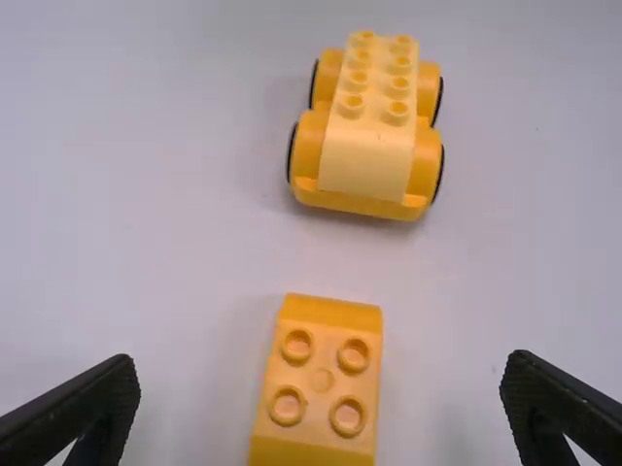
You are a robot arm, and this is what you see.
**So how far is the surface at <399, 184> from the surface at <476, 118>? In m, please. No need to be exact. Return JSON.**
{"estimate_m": 0.10}

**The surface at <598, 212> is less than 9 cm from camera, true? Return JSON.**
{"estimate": false}

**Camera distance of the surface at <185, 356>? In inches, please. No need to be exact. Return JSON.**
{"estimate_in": 5}

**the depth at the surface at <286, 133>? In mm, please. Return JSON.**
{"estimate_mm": 188}

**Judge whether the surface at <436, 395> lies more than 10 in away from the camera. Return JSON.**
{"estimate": false}

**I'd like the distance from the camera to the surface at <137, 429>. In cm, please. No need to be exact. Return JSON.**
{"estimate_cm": 11}

